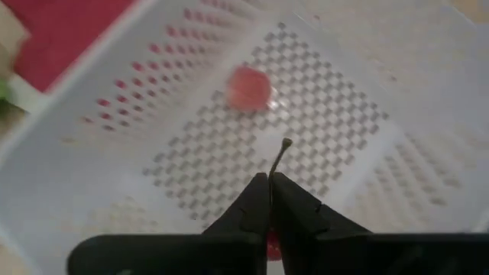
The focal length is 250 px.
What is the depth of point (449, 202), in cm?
17.6
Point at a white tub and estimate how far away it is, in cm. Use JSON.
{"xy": [359, 190], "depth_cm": 17.5}
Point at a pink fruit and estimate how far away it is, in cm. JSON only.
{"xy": [250, 87], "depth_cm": 16.5}
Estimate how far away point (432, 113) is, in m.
0.183
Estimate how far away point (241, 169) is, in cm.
17.3
